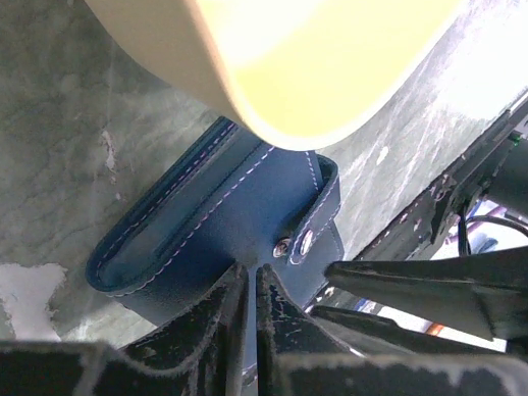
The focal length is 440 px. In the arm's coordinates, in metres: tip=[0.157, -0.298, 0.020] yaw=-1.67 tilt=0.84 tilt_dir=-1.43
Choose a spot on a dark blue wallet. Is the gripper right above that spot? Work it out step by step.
Dark blue wallet: at (243, 204)
Going straight down, the gripper lands at: (214, 244)
Gap right in the picture ~ -0.003 m
Gap up in the picture ~ 0.031 m
Picture right, in the arm's axes = (cos(yaw), sin(yaw)) = (cos(-1.67), sin(-1.67)) = (-0.099, -0.995)
Picture up, in the arm's axes = (-sin(yaw), cos(yaw)) = (0.995, -0.099)
Move = gap right * picture right + gap up * picture up = -0.003 * (-0.099, -0.995) + 0.031 * (0.995, -0.099) = (0.031, 0.000) m
Goal = tip + move = (0.157, -0.298) + (0.031, 0.000) = (0.188, -0.298) m
Distance to move = sqrt(0.031**2 + 0.000**2) = 0.031 m
Lined up (within 0.02 m)? 0.031 >= 0.02, so no
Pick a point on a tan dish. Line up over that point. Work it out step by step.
Tan dish: at (288, 46)
Going straight down, the gripper lands at: (214, 244)
Gap right in the picture ~ 0.017 m
Gap up in the picture ~ 0.070 m
Picture right, in the arm's axes = (cos(yaw), sin(yaw)) = (cos(-1.67), sin(-1.67)) = (-0.099, -0.995)
Picture up, in the arm's axes = (-sin(yaw), cos(yaw)) = (0.995, -0.099)
Move = gap right * picture right + gap up * picture up = 0.017 * (-0.099, -0.995) + 0.070 * (0.995, -0.099) = (0.068, -0.024) m
Goal = tip + move = (0.157, -0.298) + (0.068, -0.024) = (0.225, -0.322) m
Distance to move = sqrt(0.068**2 + (-0.024)**2) = 0.072 m
Lined up before the move (within 0.02 m)? 0.072 >= 0.02, so no
